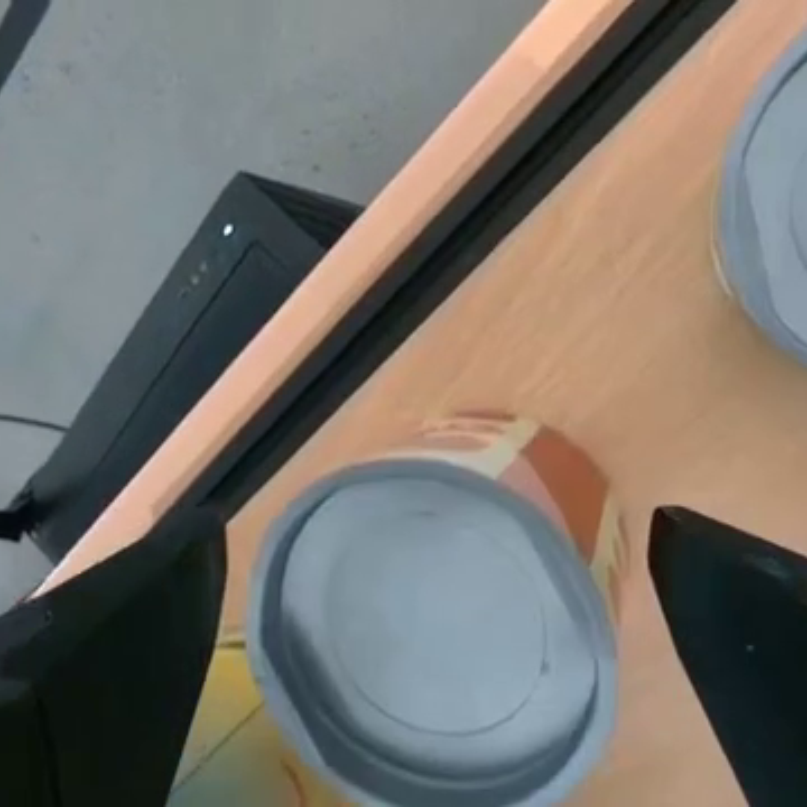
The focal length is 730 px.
* **remaining stroke from fingertips to the can at [431, 635]:** 0.5 inches
* **Cam-frame end effector up/down to face the can at [431, 635]:** down
